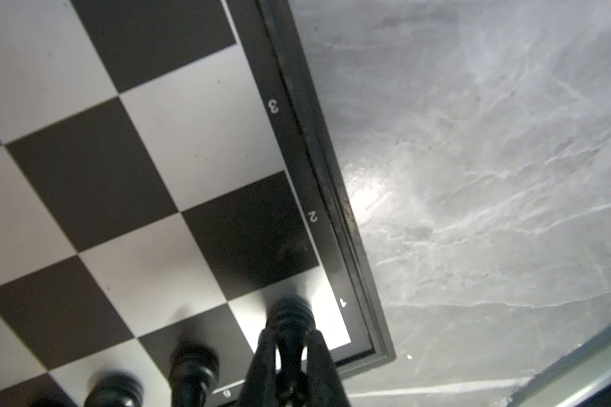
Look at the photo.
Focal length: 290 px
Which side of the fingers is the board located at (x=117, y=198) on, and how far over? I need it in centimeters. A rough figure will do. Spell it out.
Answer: Left by five centimetres.
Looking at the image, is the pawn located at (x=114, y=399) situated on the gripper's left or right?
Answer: Left.
